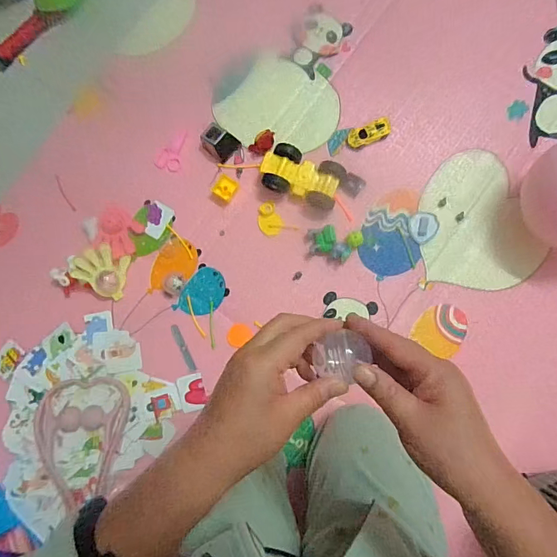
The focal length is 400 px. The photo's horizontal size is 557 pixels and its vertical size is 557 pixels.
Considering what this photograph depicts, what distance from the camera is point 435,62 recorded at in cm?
80.0

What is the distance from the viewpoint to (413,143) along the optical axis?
30.81 inches

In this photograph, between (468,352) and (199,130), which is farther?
(199,130)

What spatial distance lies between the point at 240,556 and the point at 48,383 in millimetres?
564

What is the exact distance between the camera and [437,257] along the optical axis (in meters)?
0.756

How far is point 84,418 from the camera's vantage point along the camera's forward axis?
2.396ft

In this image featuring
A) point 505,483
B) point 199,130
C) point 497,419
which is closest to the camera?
point 505,483

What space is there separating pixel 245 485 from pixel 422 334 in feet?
1.343

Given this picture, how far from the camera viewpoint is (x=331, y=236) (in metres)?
0.747

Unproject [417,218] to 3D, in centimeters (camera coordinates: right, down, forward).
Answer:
(26.7, -11.5, 76.6)

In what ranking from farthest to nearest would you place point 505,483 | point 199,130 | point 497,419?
point 199,130, point 497,419, point 505,483

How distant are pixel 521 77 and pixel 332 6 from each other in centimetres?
40.5

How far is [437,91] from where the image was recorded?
792 millimetres

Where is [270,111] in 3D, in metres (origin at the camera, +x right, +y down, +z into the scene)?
(-0.015, -0.339, 0.810)

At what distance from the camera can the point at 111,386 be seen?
2.531 feet

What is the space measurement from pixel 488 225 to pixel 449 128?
8.09 inches

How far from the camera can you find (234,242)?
2.606 feet

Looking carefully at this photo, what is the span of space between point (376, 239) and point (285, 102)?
0.337 meters

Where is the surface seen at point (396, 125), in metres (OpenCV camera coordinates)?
(0.234, -0.303, 0.790)

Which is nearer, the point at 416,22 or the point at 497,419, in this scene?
the point at 497,419

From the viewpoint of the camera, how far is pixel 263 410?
0.277 m

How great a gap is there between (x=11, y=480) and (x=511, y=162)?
3.754 ft
